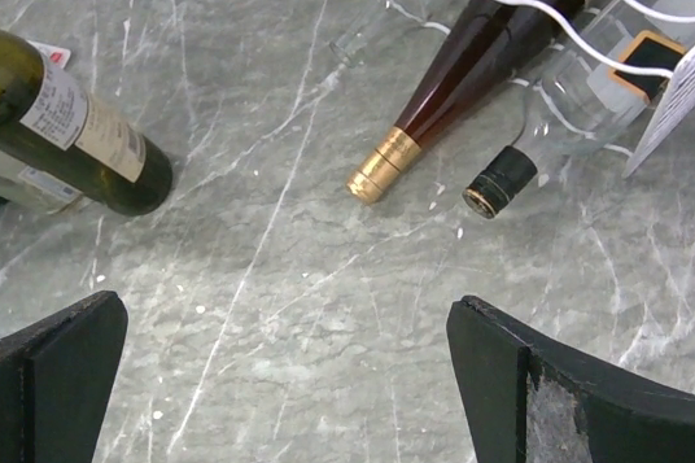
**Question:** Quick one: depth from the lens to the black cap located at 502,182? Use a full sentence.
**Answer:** The black cap located at 502,182 appears at a camera distance of 38.5 centimeters.

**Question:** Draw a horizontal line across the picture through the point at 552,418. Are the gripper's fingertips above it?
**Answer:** Yes.

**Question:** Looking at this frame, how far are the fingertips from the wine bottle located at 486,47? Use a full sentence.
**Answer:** Distance from the claw tips to the wine bottle located at 486,47 is estimated at 34.9 centimeters.

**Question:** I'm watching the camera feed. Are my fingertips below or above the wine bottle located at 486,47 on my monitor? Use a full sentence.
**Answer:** The fingertips appear below the wine bottle located at 486,47 in the photo.

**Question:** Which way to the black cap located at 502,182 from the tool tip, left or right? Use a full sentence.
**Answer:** The black cap located at 502,182 lies to the gripper's right.

